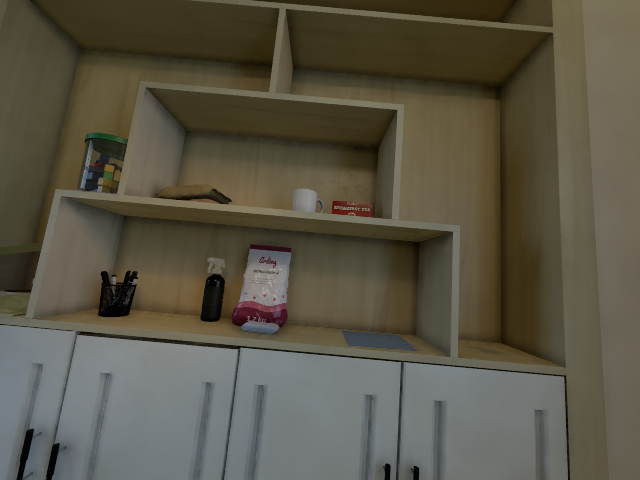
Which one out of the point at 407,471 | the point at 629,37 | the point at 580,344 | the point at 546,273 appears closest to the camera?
the point at 407,471

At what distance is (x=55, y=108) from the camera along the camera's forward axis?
3.202ft

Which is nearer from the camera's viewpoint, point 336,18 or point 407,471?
point 407,471

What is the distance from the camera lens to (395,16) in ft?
2.68

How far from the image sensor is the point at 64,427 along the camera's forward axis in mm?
645

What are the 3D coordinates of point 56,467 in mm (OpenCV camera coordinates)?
(-662, 572, 632)

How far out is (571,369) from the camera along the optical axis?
67.8 centimetres

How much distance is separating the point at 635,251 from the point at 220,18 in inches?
58.70

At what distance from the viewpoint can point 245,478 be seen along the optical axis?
0.64 metres

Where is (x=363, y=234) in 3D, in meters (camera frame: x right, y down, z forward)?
(0.157, -0.020, 0.909)

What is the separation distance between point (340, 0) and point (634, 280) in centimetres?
142.1

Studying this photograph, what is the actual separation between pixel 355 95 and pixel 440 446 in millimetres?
1210

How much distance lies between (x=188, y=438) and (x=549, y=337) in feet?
3.39

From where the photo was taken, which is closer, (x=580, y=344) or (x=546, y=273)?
(x=580, y=344)

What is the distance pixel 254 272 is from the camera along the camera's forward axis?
0.86 m

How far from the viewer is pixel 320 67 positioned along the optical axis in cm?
103.7

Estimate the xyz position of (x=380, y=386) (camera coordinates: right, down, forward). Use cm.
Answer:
(16.0, 38.8, 66.6)

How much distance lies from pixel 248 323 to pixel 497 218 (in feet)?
3.25

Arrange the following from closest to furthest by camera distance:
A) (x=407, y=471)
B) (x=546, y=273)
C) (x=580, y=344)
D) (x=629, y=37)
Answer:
(x=407, y=471) → (x=580, y=344) → (x=546, y=273) → (x=629, y=37)

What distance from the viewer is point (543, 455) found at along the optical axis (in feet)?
2.14

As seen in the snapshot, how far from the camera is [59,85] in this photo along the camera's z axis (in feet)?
3.23

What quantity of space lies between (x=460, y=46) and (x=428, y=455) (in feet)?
4.20
